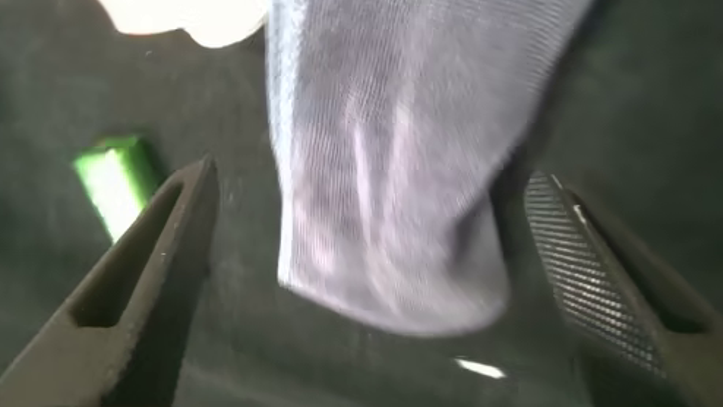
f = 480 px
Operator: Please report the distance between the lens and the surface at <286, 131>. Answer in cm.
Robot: The camera is 14.9 cm from the surface at <286, 131>.
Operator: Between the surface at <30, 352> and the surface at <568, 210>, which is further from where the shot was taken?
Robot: The surface at <568, 210> is deeper.
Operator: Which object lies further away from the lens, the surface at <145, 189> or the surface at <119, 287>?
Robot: That would be the surface at <145, 189>.
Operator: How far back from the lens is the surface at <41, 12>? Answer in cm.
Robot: Estimated at 18.3 cm.
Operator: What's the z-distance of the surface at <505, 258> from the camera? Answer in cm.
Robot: About 19.3 cm from the camera.
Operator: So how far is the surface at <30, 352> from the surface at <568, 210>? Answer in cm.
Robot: Approximately 10.6 cm.
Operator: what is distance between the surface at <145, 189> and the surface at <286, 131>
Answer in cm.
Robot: They're about 8.9 cm apart.
